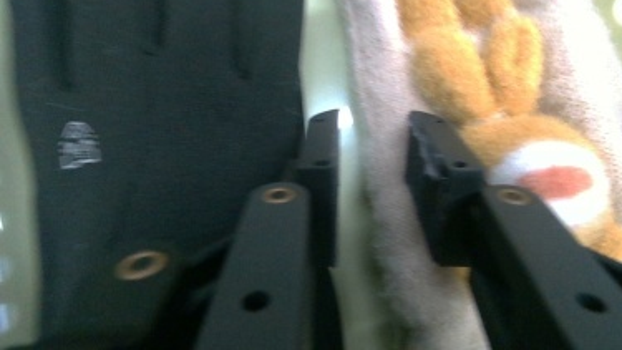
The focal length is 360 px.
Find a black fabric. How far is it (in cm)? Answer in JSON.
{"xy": [156, 32], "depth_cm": 12.3}
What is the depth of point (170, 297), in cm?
5.7
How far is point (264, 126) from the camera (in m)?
0.127
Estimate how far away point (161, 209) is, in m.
0.116
